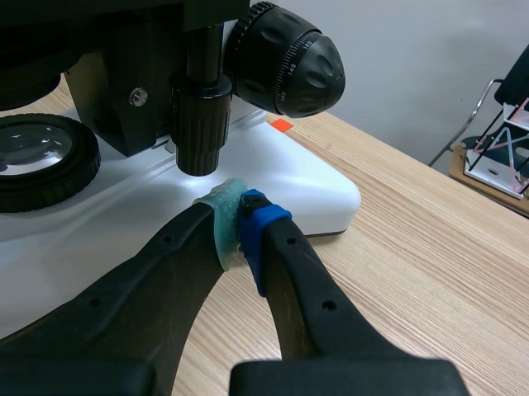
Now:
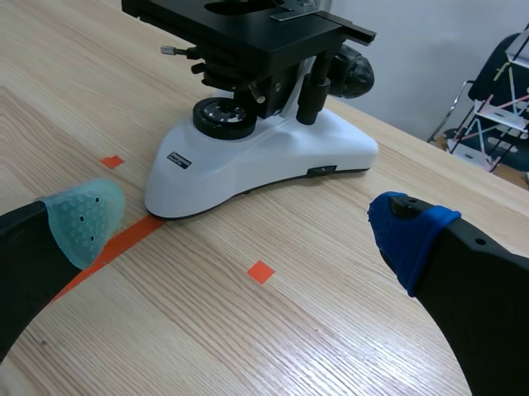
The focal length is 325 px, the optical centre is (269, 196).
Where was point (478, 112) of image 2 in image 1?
[509, 119]
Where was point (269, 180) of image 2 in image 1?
hidden
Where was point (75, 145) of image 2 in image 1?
out of view
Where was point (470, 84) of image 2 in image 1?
[498, 83]
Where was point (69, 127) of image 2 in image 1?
out of view
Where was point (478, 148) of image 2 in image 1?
[507, 163]
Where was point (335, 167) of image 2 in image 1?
hidden
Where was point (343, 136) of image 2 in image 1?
[294, 181]
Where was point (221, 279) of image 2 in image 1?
out of view
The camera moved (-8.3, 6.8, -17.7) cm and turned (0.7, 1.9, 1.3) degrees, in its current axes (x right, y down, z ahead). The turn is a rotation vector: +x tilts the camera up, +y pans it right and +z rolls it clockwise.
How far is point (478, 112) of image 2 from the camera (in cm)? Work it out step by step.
In image 1: (509, 119)
Lens distortion: small
Without the rotation = (509, 119) rotated by (-0.7, -1.9, -1.3) degrees = (490, 120)
Shift in x = 490 - 478 = 12 px
Pixels from centre = 490 - 269 = 221 px
Depth = (focal length × move right - pixels from centre × move ahead) / shift = (325 × (-8.3) - 221 × (-17.7)) / 12 = (-2697.5 - (-3911.7)) / 12 = 1214.2 / 12 = 101.2 cm
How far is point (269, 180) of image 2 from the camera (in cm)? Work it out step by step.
In image 1: hidden, so can't triangulate
Depth by eye ≈ 36.6 cm
